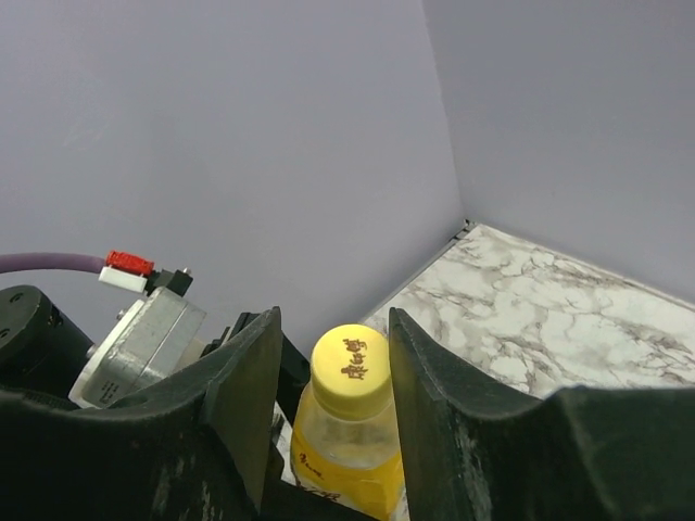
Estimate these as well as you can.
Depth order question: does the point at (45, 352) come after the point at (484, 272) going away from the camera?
No

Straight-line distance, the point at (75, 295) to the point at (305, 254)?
Approximately 341 millimeters.

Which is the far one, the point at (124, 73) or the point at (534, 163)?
Looks like the point at (534, 163).

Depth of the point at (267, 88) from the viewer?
I'd estimate 583 millimeters.

